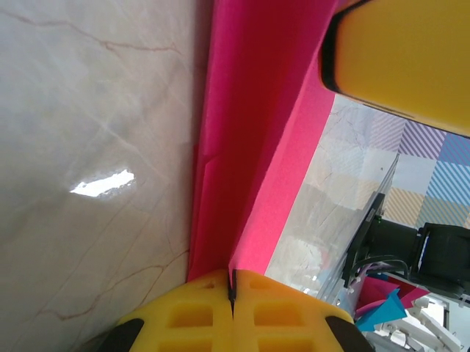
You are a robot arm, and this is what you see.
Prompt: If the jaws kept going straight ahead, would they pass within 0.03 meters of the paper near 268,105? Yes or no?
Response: no

